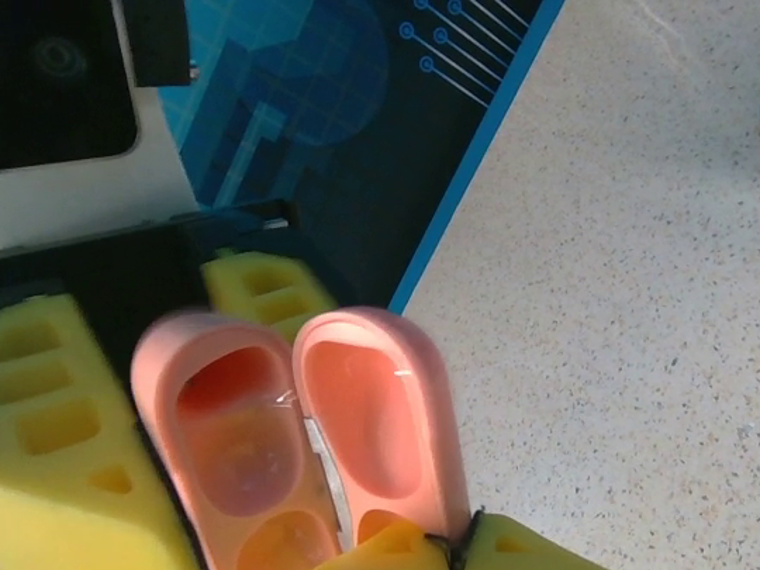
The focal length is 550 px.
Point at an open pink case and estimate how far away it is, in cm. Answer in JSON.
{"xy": [369, 414], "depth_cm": 8.5}
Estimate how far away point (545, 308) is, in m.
0.461
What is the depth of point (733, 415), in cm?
29.5
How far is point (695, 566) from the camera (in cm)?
28.3
